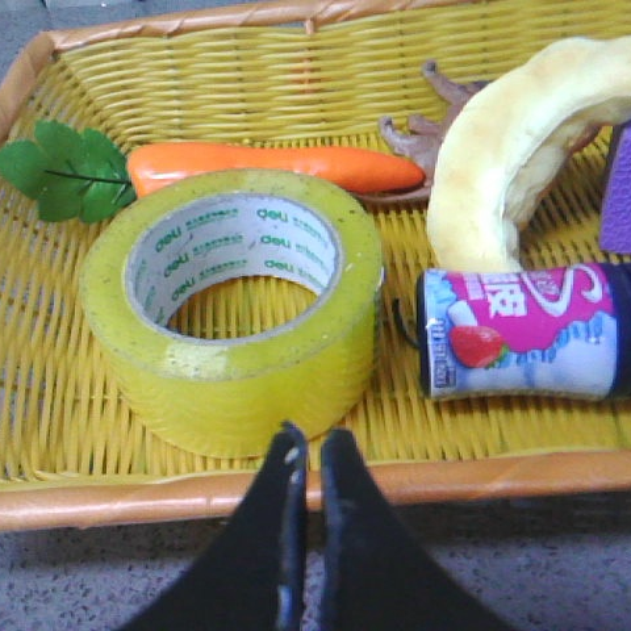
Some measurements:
I need the approach-axis distance from the fingertips to the yellow tape roll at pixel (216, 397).

85 mm in the pointing direction.

Sideways distance, fingertips to the yellow tape roll?

28 mm left, roughly.

How far is the fingertip position from the pink-labelled bottle?

About 132 mm straight-line.

Is the yellow basket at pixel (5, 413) found on the right side of the jaws from the camera's view?

no

